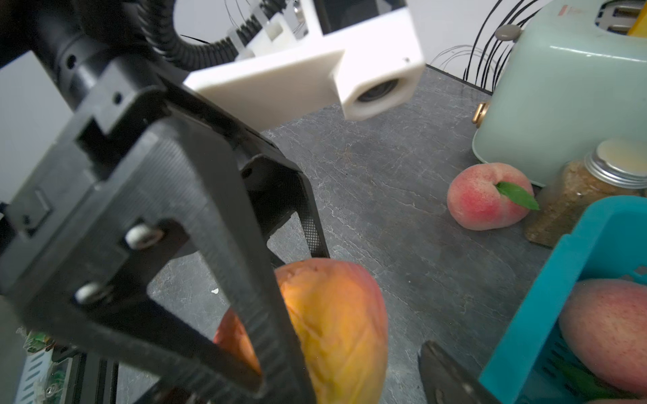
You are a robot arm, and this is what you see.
[INFO] nearest pick (pixel 62,356, pixel 417,58): pixel 417,58
[INFO] farther-by pixel 490,111 vs pixel 194,86: 0.21 metres
[INFO] measured depth of pixel 320,313: 0.07 metres
[INFO] pixel 485,295 range from camera: 0.25 metres
[INFO] distance camera to pixel 497,119: 0.28 metres
